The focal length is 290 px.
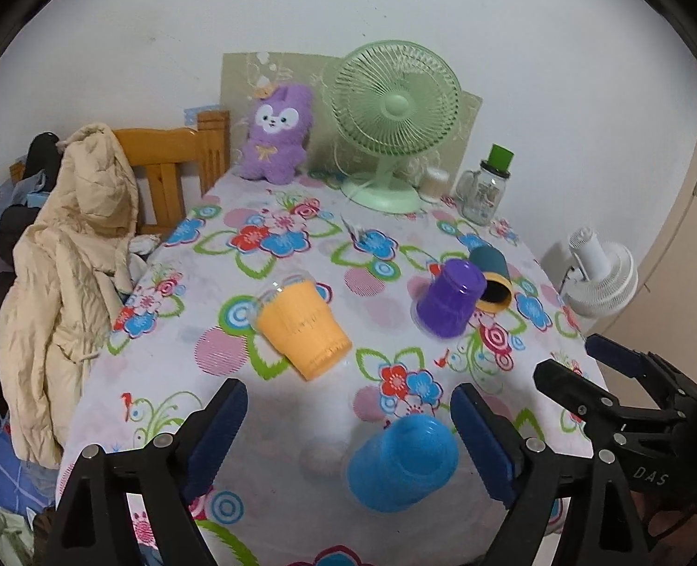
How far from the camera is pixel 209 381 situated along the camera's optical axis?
0.765ft

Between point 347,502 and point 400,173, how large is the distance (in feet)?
2.21

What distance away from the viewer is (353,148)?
62.7 cm

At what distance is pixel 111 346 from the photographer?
0.23 metres

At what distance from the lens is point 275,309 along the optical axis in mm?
237

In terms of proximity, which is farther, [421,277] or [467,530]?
[421,277]

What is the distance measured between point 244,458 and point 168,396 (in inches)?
3.70

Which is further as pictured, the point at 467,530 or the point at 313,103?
the point at 313,103

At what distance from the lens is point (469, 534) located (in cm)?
15.7

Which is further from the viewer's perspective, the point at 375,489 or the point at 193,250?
the point at 193,250

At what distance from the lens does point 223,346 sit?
26.5cm

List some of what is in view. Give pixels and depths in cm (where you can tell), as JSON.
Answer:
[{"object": "beige puffer jacket", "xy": [69, 277]}, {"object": "wooden chair", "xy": [167, 165], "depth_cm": 56.7}]

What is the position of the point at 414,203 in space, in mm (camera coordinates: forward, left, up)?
(578, -140, 169)

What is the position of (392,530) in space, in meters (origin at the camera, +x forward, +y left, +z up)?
(0.161, -0.036, -0.195)

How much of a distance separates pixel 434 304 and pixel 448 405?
112mm

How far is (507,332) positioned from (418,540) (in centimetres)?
29.2

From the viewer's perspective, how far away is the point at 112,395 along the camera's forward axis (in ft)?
0.62

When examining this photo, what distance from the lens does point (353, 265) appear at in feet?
1.30
